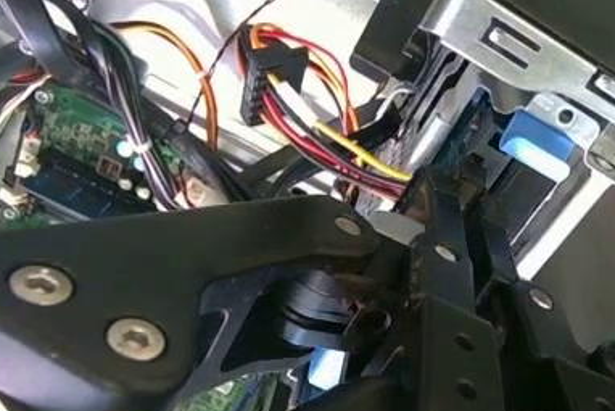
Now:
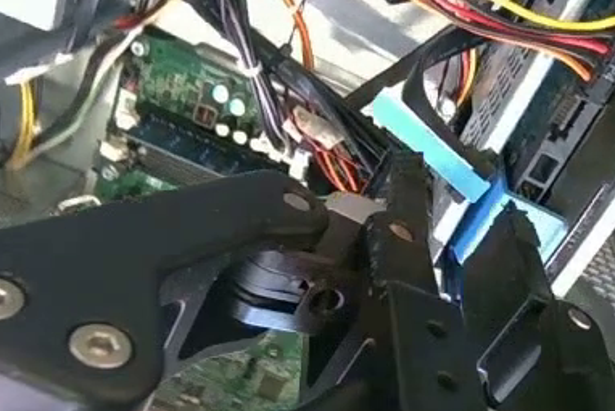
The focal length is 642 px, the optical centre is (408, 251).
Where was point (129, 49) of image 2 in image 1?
[32, 97]
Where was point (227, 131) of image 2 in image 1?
[130, 186]
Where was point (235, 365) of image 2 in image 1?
hidden
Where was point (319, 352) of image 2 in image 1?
on the gripper
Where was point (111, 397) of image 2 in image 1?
on the gripper
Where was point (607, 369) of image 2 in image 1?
on the gripper
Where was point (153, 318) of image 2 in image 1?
on the gripper
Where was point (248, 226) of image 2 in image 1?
on the gripper
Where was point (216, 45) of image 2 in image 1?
hidden
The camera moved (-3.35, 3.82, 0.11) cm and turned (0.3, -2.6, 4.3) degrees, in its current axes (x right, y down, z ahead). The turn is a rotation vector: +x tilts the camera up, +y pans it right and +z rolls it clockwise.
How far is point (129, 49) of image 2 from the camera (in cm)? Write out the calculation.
Same point in image 1: (32, 97)
Lens distortion: small
Corrected for the turn = (32, 97) rotated by (-0.3, 2.6, -4.3) degrees = (61, 131)
Disparity in y = 131 − 49 = 82 px
Pixels from centre = 131 − 251 = -120 px
Depth = (focal length × move down − pixels from centre × move ahead) ÷ disparity = (642 × 3.82 − (-120) × 0.11) ÷ 82 = (2452.44 − (-13.2)) ÷ 82 = 2465.64 ÷ 82 = 30.1 cm
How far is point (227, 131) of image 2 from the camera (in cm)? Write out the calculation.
Same point in image 1: (130, 186)
Lens distortion: small
Corrected for the turn = (130, 186) rotated by (-0.3, 2.6, -4.3) degrees = (160, 210)
Disparity in y = 210 − 131 = 79 px
Pixels from centre = 210 − 251 = -41 px
Depth = (focal length × move down − pixels from centre × move ahead) ÷ disparity = (642 × 3.82 − (-41) × 0.11) ÷ 79 = (2452.44 − (-4.51)) ÷ 79 = 2456.95 ÷ 79 = 31.1 cm
